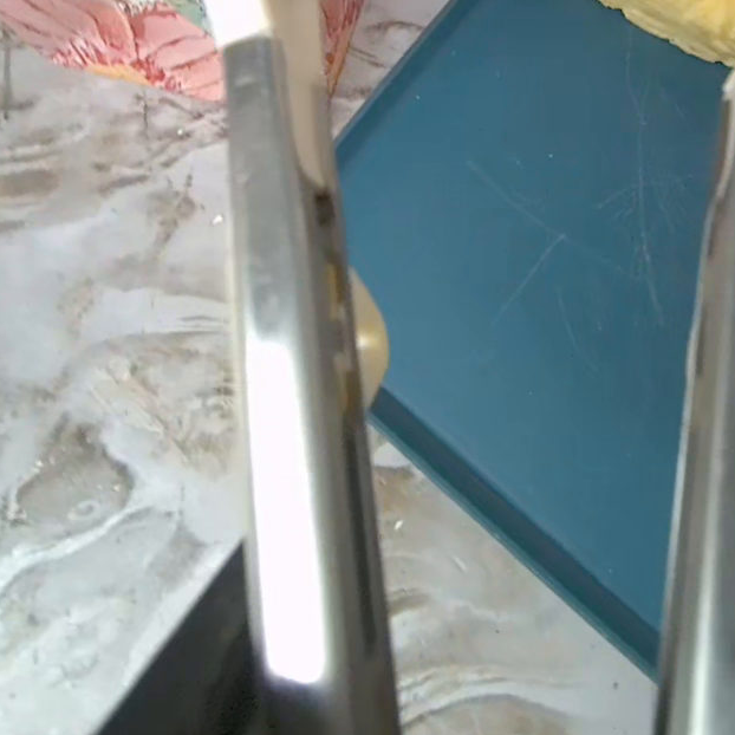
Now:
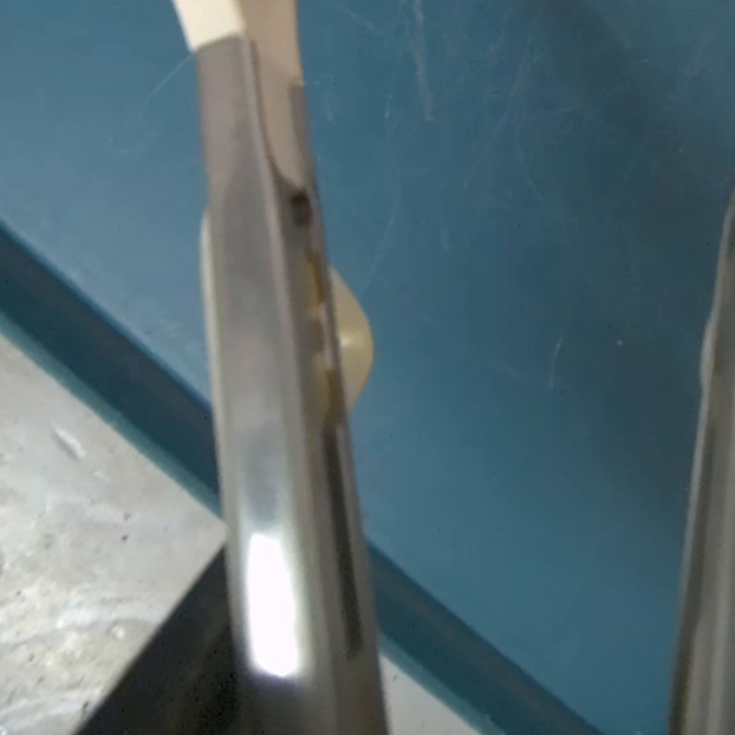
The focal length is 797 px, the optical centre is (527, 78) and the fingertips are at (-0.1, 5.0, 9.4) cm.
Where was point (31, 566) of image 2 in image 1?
[441, 652]
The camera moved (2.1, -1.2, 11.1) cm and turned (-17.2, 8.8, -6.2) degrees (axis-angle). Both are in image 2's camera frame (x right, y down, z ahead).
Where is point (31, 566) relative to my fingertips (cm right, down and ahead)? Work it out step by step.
In image 1: (441, 652)
Lens distortion: small
Corrected for the turn = (441, 652) rotated by (17.2, -8.8, 6.2) degrees = (292, 341)
Shift in x = 292 − 31 = 261 px
Pixels from centre = 292 − 527 = -235 px
Depth = (focal length × move right − pixels from centre × move ahead) ÷ shift = (797 × 2.1 − (-235) × 11.1) ÷ 261 = (1673.7 − (-2608.5)) ÷ 261 = 4282.2 ÷ 261 = 16.4 cm
Right of the camera ≈ -10.2 cm
Down from the camera ≈ 9.4 cm
From the fingertips = (right, down, depth) − fingertips = (-10.2, 9.4, 16.4) − (-0.1, 5.0, 9.4) = (-10.1, 4.4, 7.0) cm
Between the fingers? no
